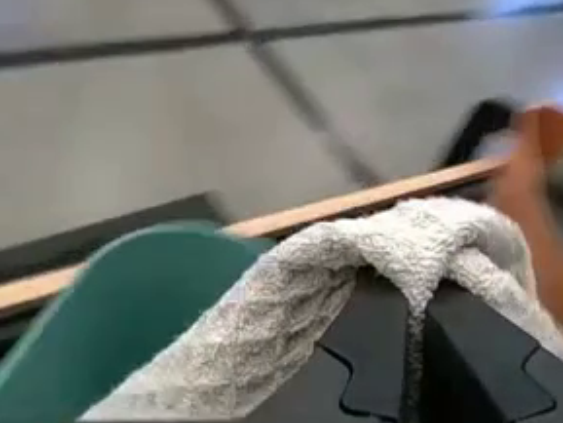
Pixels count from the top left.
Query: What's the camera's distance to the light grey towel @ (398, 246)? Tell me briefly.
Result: Roughly 0.3 feet.
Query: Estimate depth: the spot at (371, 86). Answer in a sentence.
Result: It's 7.0 feet away.
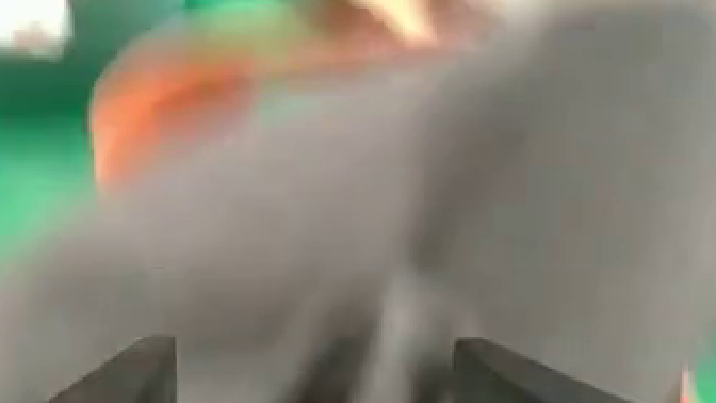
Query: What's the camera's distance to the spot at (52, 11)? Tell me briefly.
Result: Roughly 1.1 feet.
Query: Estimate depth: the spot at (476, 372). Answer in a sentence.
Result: It's 0.3 feet away.
